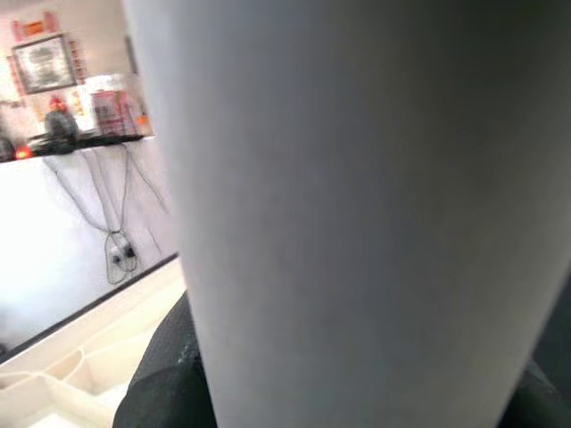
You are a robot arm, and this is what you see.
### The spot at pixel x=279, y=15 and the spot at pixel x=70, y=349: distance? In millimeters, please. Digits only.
420

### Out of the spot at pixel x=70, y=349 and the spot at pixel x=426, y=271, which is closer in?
spot at pixel x=426, y=271

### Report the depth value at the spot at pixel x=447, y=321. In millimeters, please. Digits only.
51

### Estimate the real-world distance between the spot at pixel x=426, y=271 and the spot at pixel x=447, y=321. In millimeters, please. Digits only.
10

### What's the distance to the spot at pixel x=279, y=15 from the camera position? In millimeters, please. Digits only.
39

